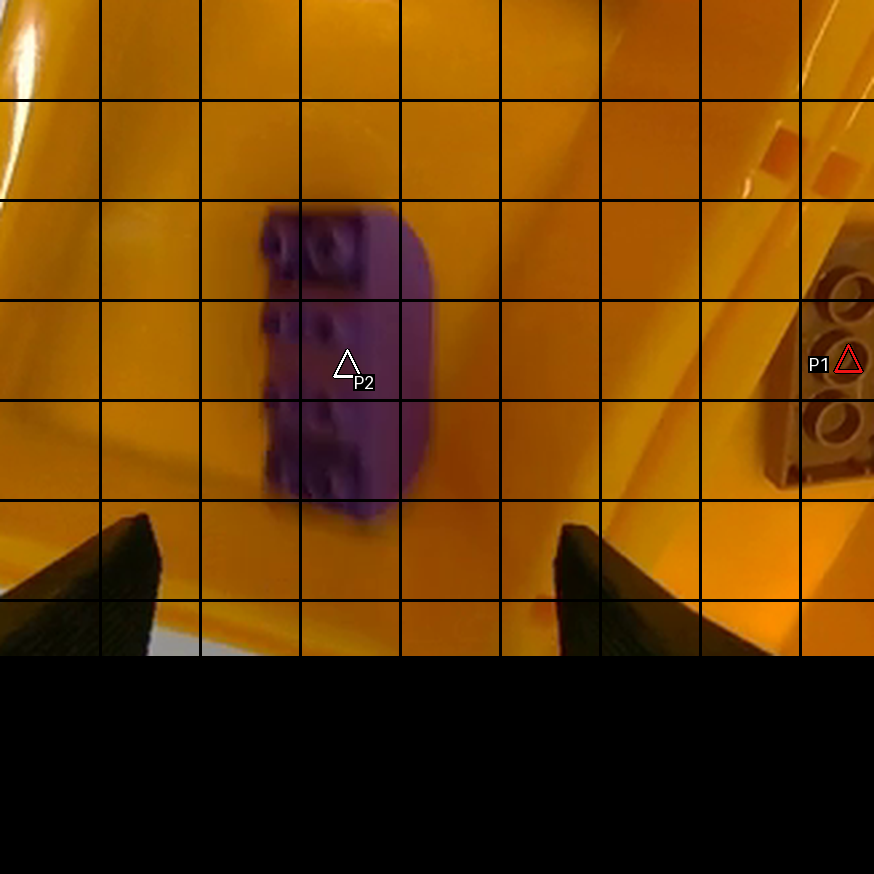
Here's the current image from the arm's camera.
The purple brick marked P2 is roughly 1.4 inches across.
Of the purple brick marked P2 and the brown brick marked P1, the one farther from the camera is the brown brick.
